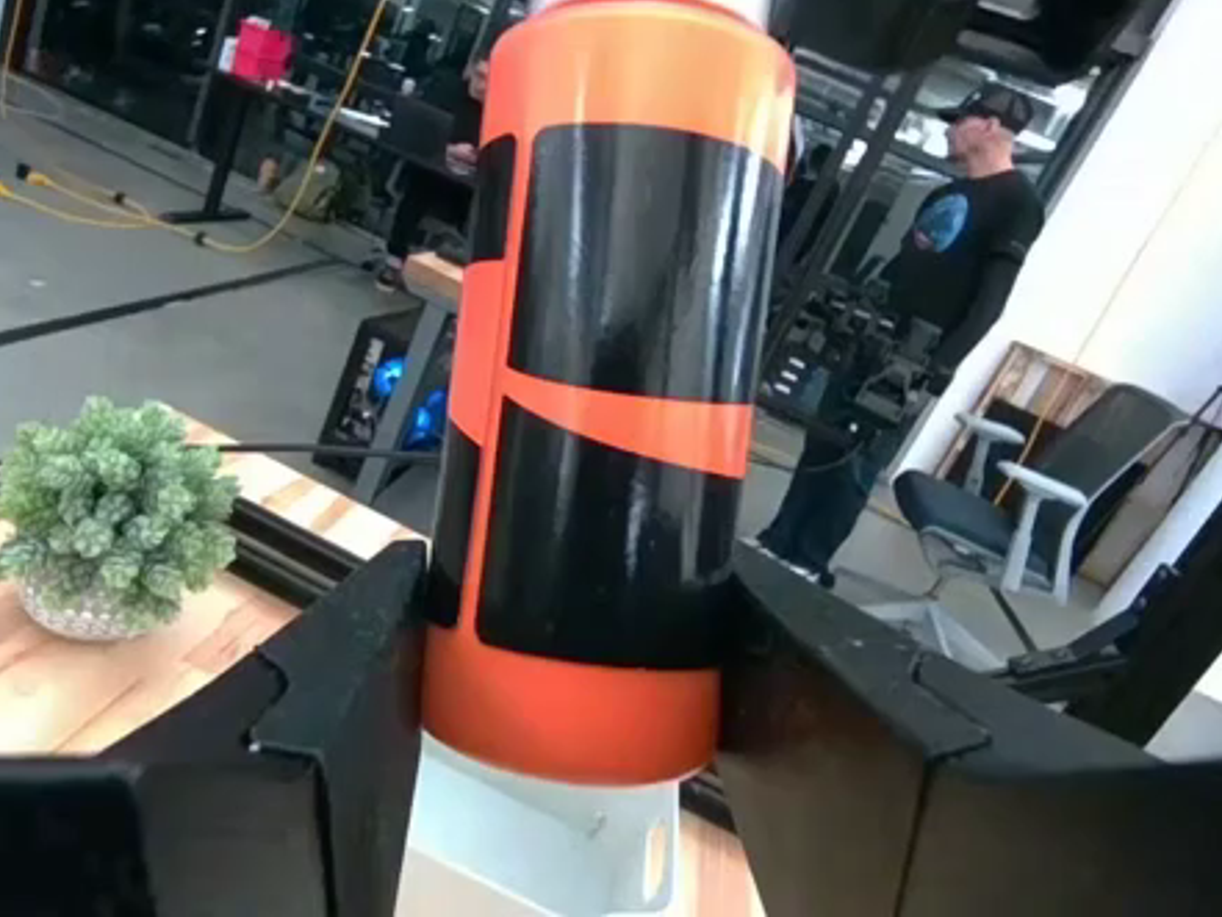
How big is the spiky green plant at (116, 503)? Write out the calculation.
Real span ≈ 13.4 cm
Opposite edges: (3, 467), (230, 540)
Span in pixels = √((230 - 3)² + (540 - 467)²) = 238 px
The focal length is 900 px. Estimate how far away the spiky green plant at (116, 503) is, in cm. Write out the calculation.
Depth = focal length · real span / span in pixels = 900 · 13.4 / 238 = 50.7 cm
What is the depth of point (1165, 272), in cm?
349.6
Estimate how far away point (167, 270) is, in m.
3.941
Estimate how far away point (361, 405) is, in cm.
269.8
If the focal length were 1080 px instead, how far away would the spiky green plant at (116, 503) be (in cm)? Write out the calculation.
Depth = focal length · real span / span in pixels = 1080 · 13.4 / 238 = 60.8 cm
